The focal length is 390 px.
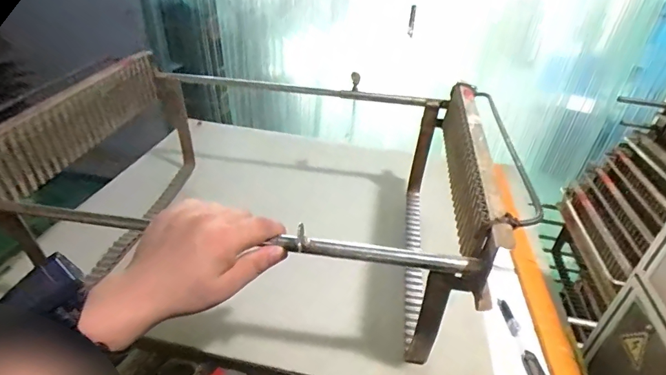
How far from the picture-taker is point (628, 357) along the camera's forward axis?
482 mm

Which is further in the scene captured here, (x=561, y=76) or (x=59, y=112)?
(x=561, y=76)

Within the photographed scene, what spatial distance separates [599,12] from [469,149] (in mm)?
1226

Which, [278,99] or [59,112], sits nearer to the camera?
[59,112]

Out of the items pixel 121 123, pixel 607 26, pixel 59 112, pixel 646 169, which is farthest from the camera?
pixel 607 26

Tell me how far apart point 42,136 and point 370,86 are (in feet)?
3.66

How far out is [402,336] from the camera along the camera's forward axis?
495 millimetres

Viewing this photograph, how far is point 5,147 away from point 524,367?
64.9cm

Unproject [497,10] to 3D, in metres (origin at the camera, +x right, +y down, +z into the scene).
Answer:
(0.551, -0.588, 1.358)

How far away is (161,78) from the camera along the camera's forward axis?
0.72 meters

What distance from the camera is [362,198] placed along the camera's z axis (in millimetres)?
774

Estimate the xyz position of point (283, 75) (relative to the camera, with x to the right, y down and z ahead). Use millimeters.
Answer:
(-183, -415, 1496)

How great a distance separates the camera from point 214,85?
57.99 inches

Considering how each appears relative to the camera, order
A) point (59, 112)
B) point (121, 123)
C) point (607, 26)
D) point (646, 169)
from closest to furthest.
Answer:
1. point (59, 112)
2. point (121, 123)
3. point (646, 169)
4. point (607, 26)

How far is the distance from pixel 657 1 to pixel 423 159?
1.12 meters

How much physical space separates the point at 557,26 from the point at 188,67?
1.29 m

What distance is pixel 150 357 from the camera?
85.6 centimetres

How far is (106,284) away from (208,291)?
0.08 metres

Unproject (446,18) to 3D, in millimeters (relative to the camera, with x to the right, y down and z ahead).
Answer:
(375, -558, 1346)

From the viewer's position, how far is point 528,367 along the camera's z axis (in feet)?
1.50

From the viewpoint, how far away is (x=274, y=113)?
1482 millimetres

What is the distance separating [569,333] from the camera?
19.59 inches

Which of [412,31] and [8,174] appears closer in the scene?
[8,174]
